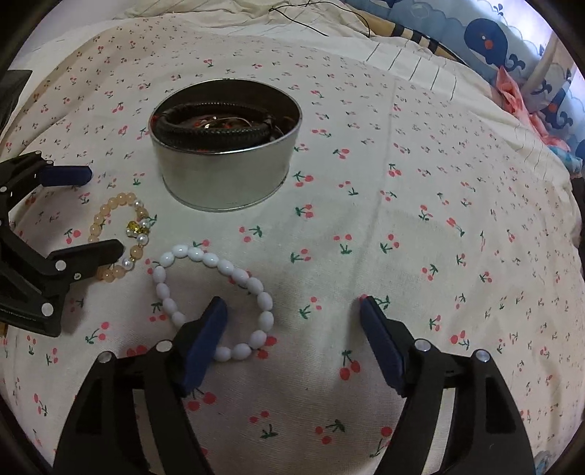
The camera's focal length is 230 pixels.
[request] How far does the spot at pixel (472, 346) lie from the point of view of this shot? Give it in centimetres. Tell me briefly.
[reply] About 11.0 cm.
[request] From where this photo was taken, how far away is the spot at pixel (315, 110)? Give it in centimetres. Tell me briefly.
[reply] 20.9 cm or so.
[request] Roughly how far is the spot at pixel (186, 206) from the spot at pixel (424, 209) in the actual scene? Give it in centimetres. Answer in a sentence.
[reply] I get 16.8 cm.
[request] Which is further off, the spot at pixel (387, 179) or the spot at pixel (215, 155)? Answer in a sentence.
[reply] I think the spot at pixel (387, 179).
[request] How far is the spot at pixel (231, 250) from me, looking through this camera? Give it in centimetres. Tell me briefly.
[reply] Maybe 12.5 cm.
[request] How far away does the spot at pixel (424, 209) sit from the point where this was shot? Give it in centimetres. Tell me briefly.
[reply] Roughly 14.6 cm.
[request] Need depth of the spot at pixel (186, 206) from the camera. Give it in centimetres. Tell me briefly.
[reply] Roughly 13.4 cm.
